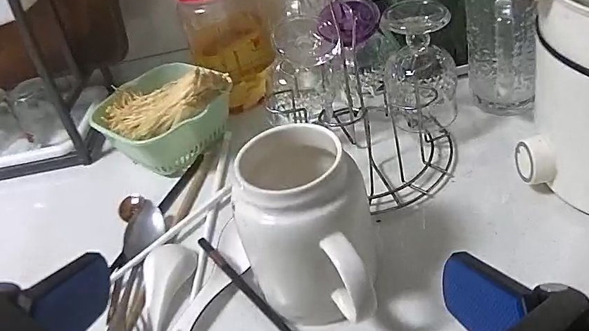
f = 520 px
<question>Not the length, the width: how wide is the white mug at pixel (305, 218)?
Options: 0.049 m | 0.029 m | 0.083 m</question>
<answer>0.083 m</answer>
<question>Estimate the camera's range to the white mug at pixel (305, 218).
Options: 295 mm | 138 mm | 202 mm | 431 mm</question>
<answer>295 mm</answer>
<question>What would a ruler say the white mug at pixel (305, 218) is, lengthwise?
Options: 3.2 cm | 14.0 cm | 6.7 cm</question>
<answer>14.0 cm</answer>
